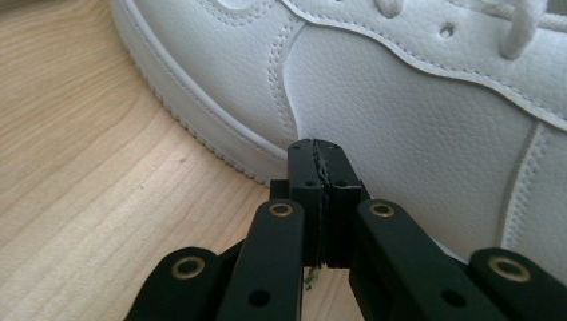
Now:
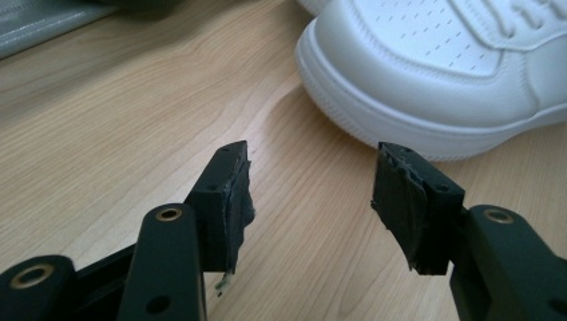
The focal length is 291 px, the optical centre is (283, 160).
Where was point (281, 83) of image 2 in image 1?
hidden
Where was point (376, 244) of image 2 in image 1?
hidden
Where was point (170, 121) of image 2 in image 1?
[50, 121]
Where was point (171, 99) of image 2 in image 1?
[53, 87]
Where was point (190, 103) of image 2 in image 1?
[84, 92]
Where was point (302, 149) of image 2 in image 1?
hidden
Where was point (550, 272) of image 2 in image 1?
on the gripper
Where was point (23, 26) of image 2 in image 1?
out of view
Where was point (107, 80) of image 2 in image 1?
out of view
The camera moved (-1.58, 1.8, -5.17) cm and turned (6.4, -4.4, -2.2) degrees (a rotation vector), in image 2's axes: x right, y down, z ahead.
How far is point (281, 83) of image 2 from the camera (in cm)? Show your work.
In image 1: hidden, so can't triangulate
Depth by eye ≈ 21.2 cm
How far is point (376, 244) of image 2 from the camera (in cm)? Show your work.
In image 1: hidden, so can't triangulate
Depth by eye ≈ 17.4 cm
